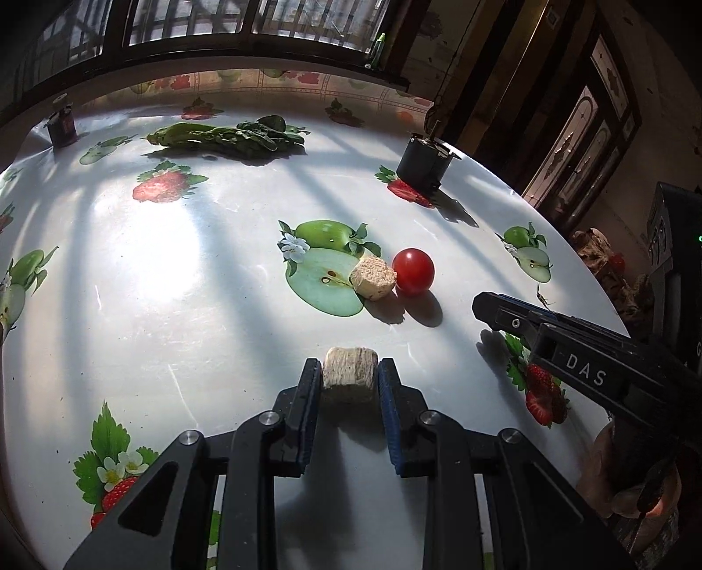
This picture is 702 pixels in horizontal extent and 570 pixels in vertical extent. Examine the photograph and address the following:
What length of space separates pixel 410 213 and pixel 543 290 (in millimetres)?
178

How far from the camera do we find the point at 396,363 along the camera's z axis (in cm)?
14.5

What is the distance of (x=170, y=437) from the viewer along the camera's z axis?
85mm

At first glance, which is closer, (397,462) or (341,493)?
(397,462)

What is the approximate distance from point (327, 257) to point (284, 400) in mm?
114

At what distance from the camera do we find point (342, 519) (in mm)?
86

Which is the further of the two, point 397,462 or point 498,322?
point 498,322

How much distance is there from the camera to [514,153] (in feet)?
3.50

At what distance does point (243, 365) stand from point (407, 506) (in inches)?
4.09

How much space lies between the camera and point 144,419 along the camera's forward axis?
8.5cm

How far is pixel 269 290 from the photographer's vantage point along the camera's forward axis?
15.0 centimetres

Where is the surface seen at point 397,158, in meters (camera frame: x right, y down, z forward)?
(0.070, -0.204, 0.361)

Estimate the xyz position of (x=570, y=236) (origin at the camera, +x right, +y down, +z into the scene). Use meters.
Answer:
(2.886, -0.778, 2.589)

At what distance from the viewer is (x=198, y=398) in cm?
10.1

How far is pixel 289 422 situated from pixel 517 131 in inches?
58.27

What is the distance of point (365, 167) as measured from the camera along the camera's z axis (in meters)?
0.30

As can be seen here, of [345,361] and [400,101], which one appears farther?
[400,101]

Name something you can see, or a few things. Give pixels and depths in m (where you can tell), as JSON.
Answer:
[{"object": "small dark jar", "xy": [61, 125]}, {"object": "red tomato", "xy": [412, 271], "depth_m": 0.165}]
